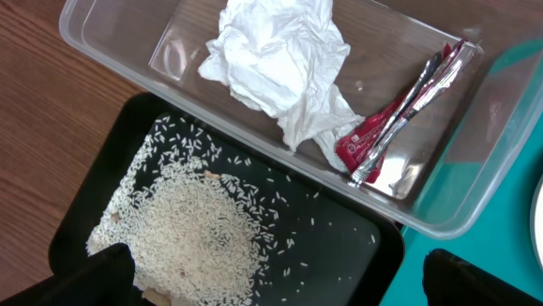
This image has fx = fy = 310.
[INFO] shallower of pixel (390, 135) and pixel (48, 168): pixel (390, 135)
[INFO] straight-line distance pixel (251, 42) to pixel (399, 101): 14.0 cm
[INFO] pixel (265, 82) depth: 27.0 cm
